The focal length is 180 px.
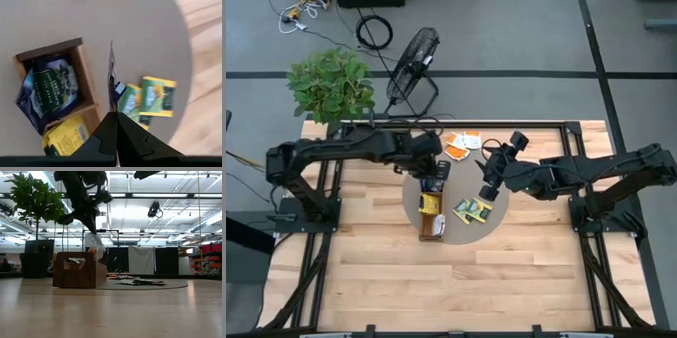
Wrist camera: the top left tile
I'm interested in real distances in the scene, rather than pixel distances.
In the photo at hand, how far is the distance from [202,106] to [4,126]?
367 mm

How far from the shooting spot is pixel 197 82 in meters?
0.372

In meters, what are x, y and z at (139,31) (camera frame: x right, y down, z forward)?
(0.046, -0.084, 0.300)

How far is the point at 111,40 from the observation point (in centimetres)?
27.8

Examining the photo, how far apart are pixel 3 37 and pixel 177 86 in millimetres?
296

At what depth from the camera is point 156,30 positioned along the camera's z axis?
315 mm

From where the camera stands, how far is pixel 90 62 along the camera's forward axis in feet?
0.867

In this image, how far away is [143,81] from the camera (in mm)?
303

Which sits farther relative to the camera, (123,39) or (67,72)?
(123,39)

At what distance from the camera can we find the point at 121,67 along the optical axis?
288mm

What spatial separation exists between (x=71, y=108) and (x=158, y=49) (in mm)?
191

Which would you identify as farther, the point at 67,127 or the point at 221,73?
the point at 221,73

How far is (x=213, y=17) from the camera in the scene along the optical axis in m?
0.380

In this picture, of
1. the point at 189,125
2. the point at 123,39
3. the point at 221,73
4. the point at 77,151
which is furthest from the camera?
the point at 221,73

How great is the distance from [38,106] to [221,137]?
0.423 meters

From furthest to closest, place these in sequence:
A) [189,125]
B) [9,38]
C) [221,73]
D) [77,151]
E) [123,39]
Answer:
[221,73]
[189,125]
[123,39]
[9,38]
[77,151]

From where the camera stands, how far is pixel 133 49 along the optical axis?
297 millimetres

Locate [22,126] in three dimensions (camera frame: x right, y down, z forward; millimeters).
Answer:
(-117, 57, 228)

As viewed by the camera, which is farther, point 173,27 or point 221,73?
point 221,73

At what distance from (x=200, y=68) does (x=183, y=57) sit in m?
0.053

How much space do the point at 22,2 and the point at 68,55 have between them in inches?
3.43

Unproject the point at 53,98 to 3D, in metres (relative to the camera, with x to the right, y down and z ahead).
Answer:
(-0.061, 0.016, 0.187)

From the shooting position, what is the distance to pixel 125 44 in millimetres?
290
